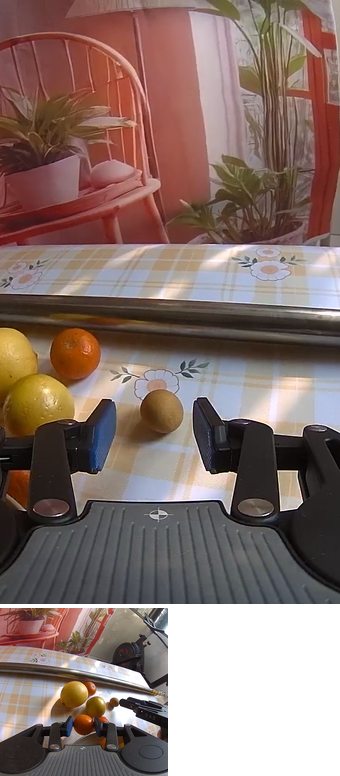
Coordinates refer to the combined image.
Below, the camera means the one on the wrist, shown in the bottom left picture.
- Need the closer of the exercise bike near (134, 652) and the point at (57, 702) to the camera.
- the point at (57, 702)
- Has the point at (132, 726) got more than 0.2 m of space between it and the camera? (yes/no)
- no
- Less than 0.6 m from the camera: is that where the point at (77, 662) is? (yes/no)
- yes
